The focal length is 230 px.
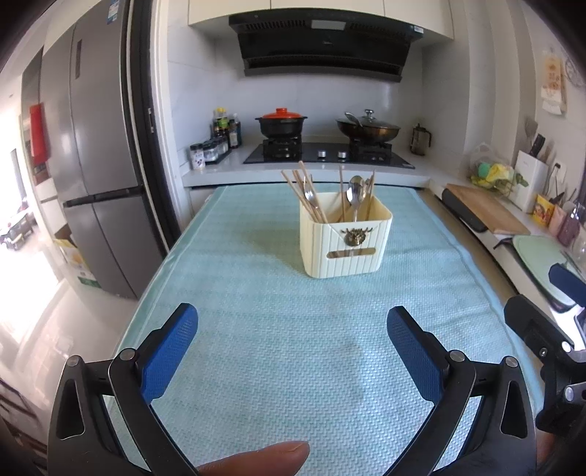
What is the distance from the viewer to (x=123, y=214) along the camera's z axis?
85.4 centimetres

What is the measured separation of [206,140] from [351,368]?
1.165 metres

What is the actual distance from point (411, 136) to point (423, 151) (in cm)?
15.0

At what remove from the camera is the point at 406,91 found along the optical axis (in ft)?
3.306

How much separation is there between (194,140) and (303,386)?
3.380 ft

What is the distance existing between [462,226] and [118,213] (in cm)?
142.5

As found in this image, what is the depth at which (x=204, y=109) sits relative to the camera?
37.72 inches

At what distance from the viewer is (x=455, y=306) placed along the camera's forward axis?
343 millimetres

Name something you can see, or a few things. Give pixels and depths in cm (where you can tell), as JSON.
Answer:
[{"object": "fridge", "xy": [95, 165]}, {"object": "lidded wok", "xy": [368, 128], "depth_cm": 84.0}, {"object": "cream ribbed utensil holder", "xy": [346, 240], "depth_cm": 37.7}, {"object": "light blue mat", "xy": [275, 348], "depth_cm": 31.1}, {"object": "hob", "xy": [330, 154], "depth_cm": 95.1}, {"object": "red-lidded black pot", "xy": [281, 123], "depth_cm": 90.2}]

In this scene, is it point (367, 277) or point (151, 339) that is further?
point (367, 277)

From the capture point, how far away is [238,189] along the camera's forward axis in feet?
2.602

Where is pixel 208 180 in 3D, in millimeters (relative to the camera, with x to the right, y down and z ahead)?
(-326, -245, 826)

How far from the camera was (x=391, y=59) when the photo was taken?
31.82 inches

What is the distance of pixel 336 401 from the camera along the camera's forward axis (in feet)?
0.777

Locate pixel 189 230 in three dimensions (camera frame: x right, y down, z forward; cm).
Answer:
(-28.3, -3.3, 58.4)

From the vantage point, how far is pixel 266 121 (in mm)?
912

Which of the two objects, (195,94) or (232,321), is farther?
(195,94)

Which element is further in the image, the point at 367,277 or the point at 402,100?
the point at 402,100
